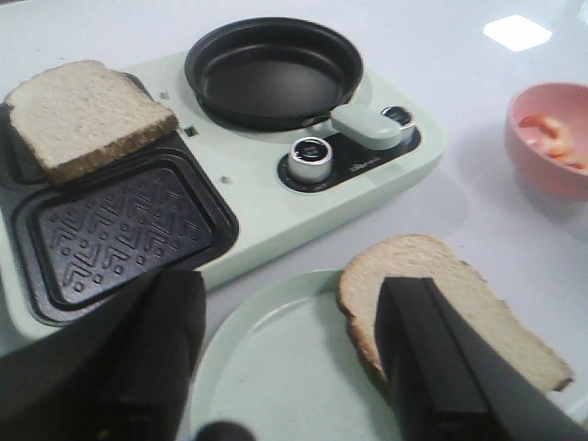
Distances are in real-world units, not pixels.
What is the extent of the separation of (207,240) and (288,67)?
228 millimetres

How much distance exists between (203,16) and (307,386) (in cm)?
53.5

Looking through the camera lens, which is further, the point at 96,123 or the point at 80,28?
the point at 80,28

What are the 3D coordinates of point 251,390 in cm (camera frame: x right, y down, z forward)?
(-2.8, 12.4, 29.6)

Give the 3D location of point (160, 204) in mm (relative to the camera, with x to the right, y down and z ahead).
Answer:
(-101, 3, 338)

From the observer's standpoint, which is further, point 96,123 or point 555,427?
point 96,123

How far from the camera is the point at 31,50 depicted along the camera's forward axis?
575 mm

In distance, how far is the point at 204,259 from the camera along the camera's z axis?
0.989 ft

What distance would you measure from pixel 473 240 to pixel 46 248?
13.16 inches

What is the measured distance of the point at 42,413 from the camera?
0.062 m

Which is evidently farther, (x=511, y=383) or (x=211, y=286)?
(x=211, y=286)

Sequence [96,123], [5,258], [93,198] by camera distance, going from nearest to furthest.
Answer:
1. [5,258]
2. [93,198]
3. [96,123]

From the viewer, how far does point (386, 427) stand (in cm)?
28.5

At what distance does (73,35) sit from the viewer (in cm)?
60.3

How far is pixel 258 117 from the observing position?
14.78 inches

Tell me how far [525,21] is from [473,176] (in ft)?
1.172

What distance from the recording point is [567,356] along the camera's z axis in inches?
12.84

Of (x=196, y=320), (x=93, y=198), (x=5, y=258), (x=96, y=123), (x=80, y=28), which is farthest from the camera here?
(x=80, y=28)

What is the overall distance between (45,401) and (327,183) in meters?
0.295

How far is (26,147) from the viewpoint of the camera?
370 millimetres

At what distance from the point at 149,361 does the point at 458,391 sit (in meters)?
0.053

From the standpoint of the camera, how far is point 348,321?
30.6 cm

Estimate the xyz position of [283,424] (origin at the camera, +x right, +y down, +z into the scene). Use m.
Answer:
(-0.007, 0.140, 0.284)
